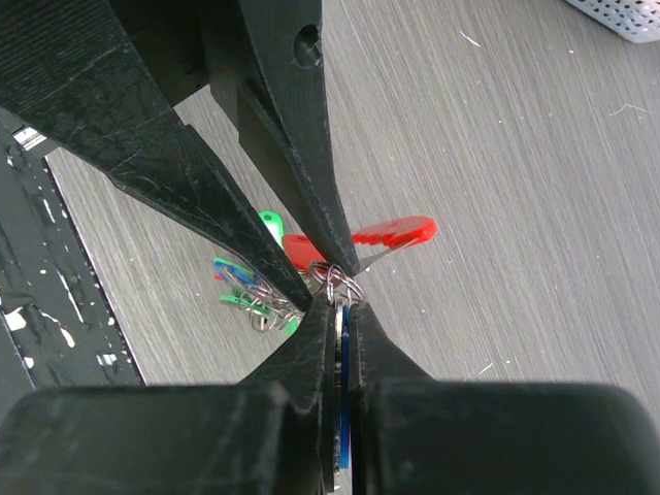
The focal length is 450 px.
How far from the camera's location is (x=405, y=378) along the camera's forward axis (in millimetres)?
78

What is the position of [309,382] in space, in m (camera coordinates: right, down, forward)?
(-0.003, 0.024, 0.079)

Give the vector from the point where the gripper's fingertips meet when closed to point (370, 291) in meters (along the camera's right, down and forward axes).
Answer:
(0.030, 0.018, 0.230)

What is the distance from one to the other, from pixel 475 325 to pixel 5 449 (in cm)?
40.9

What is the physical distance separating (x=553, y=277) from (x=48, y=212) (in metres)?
0.436

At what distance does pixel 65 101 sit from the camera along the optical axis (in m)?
0.073

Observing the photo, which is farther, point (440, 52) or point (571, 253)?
point (571, 253)

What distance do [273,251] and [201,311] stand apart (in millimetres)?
236

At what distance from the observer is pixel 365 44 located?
389 millimetres

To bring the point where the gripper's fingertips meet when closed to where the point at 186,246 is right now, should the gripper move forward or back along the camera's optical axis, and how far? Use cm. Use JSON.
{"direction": "forward", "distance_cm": 19.2}

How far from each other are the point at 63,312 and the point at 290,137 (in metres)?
0.282

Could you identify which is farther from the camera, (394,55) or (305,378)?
(394,55)

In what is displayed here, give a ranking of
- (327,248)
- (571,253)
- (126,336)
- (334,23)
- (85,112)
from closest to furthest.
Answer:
(85,112)
(327,248)
(126,336)
(334,23)
(571,253)

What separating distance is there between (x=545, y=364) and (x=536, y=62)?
302 millimetres

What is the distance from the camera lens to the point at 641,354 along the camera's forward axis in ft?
1.504

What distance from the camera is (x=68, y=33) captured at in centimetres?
6.6

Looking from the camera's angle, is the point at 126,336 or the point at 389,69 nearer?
the point at 126,336

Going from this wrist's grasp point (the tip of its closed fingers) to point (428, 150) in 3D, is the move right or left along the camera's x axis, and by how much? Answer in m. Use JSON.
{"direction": "right", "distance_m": 0.085}

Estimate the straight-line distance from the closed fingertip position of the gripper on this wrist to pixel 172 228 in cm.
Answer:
22.9

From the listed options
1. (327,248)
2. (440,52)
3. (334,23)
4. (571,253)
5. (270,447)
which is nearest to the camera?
(270,447)

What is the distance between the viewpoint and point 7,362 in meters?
0.305

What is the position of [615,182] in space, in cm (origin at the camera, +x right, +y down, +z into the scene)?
(30.6, -7.0, 46.0)

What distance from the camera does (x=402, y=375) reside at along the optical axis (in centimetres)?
8.1

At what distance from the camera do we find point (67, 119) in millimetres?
75

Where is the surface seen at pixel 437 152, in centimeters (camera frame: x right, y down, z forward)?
(9.9, -8.7, 40.3)

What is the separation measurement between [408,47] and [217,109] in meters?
0.181

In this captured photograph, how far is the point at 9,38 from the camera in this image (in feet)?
0.205
